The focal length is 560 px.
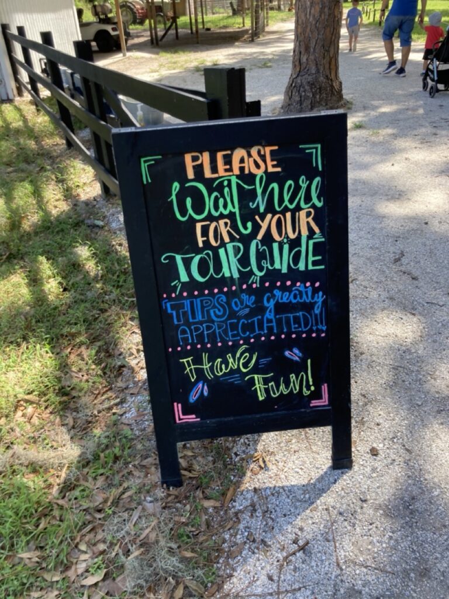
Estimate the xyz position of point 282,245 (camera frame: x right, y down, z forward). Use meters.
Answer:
(0.22, -0.20, 2.12)

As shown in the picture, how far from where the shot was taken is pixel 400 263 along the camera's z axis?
13.4 ft

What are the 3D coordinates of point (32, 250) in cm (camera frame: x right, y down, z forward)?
(-171, -43, 502)

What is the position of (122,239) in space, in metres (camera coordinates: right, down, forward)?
(-0.91, -0.54, 5.06)

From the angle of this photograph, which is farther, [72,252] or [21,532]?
[72,252]

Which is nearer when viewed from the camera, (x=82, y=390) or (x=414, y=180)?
(x=82, y=390)

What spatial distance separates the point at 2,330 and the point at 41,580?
2.07 metres

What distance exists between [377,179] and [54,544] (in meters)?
4.53

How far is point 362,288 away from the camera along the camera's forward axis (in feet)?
12.6

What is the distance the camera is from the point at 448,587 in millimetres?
1938

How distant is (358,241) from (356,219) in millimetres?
413

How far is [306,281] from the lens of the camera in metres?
2.18

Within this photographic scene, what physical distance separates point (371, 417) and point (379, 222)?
7.93ft

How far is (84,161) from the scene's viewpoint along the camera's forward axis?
740 centimetres

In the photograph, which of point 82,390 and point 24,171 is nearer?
point 82,390

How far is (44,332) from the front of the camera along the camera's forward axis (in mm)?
3791

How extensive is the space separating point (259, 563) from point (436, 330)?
1813mm

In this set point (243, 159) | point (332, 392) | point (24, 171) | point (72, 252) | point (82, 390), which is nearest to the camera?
point (243, 159)

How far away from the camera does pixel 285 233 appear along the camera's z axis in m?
2.10

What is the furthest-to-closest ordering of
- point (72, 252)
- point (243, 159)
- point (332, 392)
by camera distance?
point (72, 252) > point (332, 392) > point (243, 159)

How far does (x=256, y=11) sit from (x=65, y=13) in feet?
29.9

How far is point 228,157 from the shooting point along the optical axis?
6.47ft

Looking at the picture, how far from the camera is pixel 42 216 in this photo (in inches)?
223
